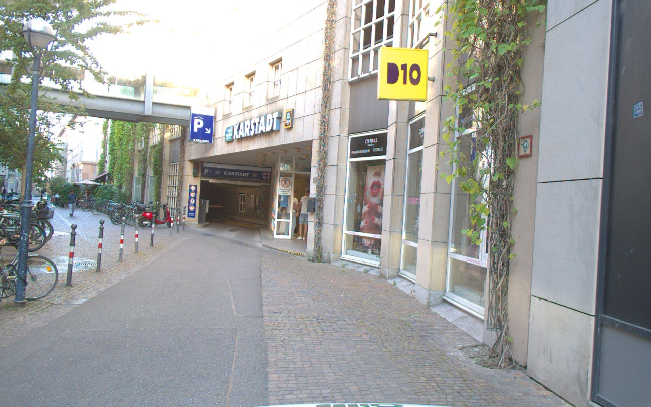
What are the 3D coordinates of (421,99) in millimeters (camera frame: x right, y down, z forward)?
(1499, -1579, 8996)

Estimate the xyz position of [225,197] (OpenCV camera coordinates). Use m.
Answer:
(-7.29, -0.17, 38.07)

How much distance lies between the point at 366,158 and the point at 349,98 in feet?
6.02

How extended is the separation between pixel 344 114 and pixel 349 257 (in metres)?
3.59

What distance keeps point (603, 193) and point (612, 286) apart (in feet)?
2.23

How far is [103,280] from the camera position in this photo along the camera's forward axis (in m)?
10.7

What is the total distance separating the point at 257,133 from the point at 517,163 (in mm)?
14294

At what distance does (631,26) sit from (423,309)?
5.21 m

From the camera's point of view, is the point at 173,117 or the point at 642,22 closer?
the point at 642,22

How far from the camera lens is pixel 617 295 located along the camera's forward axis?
13.3 ft

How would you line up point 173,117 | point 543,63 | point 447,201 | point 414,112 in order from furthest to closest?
1. point 173,117
2. point 414,112
3. point 447,201
4. point 543,63

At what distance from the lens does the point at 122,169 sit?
45695mm

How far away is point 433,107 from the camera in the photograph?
9.10 m

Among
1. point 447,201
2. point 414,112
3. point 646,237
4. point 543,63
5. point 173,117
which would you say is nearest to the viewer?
point 646,237

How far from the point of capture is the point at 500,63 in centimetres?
579

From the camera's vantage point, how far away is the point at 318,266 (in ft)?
44.9

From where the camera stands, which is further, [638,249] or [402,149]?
[402,149]

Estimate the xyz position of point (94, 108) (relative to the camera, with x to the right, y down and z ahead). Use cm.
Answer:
(-1023, -377, 2368)

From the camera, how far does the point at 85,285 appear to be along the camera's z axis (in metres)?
9.99

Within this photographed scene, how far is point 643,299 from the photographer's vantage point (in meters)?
3.73

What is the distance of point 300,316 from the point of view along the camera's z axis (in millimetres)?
7590

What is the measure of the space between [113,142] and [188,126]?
2717 centimetres
